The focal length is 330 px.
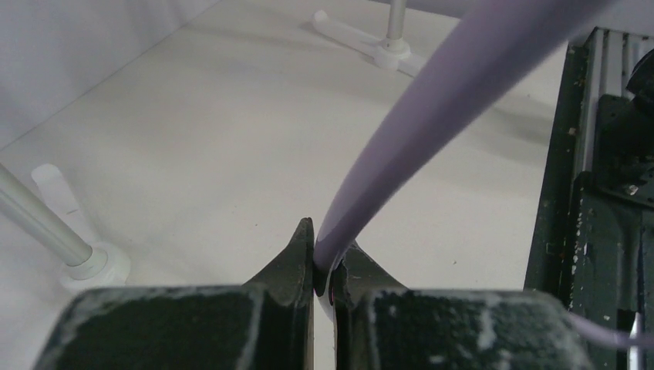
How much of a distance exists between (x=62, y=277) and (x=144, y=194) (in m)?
0.128

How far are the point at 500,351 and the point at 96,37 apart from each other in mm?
702

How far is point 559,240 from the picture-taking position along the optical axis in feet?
1.224

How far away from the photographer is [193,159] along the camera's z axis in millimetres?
458

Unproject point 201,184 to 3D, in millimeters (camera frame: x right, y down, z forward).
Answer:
(-165, -2, 430)

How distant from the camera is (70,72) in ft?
1.735

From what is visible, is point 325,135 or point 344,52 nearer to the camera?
point 325,135

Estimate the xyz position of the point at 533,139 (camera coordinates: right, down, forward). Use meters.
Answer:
(0.284, -0.066, 0.457)

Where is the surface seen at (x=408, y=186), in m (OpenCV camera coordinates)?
(0.100, 0.000, 0.417)

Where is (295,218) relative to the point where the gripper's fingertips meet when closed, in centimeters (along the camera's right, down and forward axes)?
(-3.7, 2.0, 24.4)

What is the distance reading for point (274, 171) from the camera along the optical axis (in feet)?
1.438

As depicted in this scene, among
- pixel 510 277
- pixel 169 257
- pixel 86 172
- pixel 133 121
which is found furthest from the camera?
pixel 133 121

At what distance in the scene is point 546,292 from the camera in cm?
33.8

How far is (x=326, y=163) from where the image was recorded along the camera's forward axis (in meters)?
0.444

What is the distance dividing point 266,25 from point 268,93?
22.4 cm

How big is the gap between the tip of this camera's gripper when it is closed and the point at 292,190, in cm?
27.3

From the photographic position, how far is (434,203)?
400 mm

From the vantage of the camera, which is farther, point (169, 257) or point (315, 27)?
point (315, 27)

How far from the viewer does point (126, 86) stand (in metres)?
0.565

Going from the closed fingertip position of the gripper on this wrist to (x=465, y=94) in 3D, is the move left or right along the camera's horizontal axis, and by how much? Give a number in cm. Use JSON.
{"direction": "right", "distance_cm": 2.1}

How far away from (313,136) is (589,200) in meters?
0.352

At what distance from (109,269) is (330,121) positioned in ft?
1.080

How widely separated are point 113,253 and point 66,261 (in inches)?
1.64

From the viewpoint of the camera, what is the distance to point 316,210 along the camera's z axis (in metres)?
0.400

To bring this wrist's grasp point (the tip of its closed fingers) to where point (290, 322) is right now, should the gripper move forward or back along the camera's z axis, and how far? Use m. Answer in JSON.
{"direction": "back", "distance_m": 0.102}

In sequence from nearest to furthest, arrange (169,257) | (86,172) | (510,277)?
(510,277) → (169,257) → (86,172)
